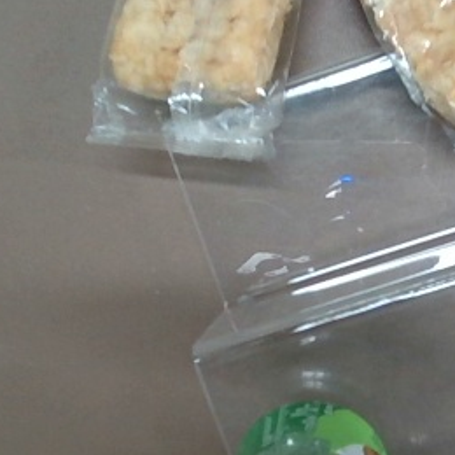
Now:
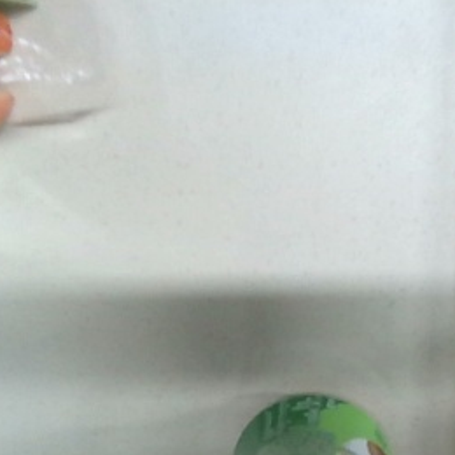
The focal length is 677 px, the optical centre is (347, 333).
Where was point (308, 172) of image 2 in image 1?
out of view
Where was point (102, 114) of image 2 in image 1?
out of view
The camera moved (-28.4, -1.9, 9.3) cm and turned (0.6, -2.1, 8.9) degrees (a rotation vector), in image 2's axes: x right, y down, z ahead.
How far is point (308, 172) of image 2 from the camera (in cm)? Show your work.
Match in image 1: out of view, so can't triangulate
Depth ≈ 20.9 cm
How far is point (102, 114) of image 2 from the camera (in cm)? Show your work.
Match in image 1: out of view, so can't triangulate
Depth ≈ 20.7 cm
